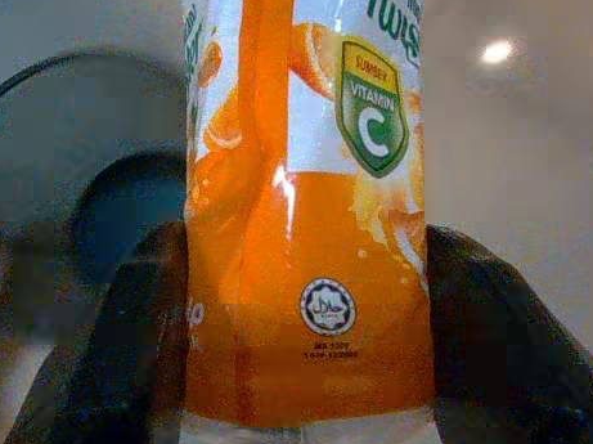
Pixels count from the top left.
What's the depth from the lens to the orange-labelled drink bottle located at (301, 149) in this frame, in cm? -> It's about 8.1 centimeters away.
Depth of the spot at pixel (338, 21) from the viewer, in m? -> Roughly 0.086 meters.
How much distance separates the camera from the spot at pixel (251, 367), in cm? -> It's about 7.9 centimeters away.
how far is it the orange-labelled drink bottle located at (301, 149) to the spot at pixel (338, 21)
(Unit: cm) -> Around 2.4 centimeters, point to point.
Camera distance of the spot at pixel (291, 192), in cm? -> Depth: 8.1 centimeters.
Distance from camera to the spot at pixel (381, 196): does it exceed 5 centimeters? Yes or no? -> Yes.
